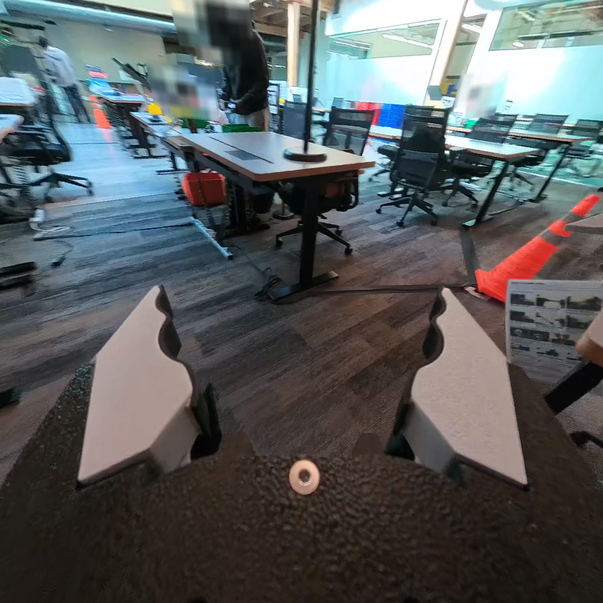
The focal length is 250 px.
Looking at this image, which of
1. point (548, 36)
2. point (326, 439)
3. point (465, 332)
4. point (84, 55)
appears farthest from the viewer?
point (84, 55)

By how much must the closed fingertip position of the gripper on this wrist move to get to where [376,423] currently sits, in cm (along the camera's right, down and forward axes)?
(32.4, 54.3, 94.6)

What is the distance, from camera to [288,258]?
2127 mm

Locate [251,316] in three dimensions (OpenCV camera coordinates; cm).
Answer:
(-31.2, 9.1, 157.7)

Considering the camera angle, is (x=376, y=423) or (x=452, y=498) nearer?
(x=452, y=498)

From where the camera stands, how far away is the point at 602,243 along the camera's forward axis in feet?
8.806

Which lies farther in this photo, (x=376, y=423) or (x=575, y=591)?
(x=376, y=423)

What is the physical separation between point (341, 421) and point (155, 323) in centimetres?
115.2

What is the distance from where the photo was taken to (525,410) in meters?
0.066

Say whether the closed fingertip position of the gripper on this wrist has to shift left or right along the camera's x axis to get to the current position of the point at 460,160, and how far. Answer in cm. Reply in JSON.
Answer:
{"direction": "right", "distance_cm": 206.6}

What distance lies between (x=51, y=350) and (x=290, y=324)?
1.249 metres

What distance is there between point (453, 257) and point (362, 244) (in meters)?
0.809

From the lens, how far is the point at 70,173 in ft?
11.884

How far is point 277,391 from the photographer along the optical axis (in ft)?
3.912

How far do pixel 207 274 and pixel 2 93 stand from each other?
15.675ft

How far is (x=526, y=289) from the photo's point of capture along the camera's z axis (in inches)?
40.50

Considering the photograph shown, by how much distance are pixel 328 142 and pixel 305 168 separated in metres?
1.078

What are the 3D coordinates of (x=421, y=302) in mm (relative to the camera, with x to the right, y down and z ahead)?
(836, 10, 1757)

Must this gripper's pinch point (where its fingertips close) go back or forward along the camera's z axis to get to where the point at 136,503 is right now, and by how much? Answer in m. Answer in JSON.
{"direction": "back", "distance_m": 0.105}

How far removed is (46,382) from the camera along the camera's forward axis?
1.165 metres

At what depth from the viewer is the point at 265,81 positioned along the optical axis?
2191mm

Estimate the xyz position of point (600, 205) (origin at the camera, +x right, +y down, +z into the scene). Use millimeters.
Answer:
(4260, -1366, 3602)

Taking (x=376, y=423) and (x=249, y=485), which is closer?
(x=249, y=485)

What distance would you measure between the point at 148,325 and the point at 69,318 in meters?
1.897

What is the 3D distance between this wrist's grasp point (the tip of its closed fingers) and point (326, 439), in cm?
106.3

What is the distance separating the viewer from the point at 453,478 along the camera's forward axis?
0.058 meters

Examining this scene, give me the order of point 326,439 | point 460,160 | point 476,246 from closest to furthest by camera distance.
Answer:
point 326,439
point 476,246
point 460,160
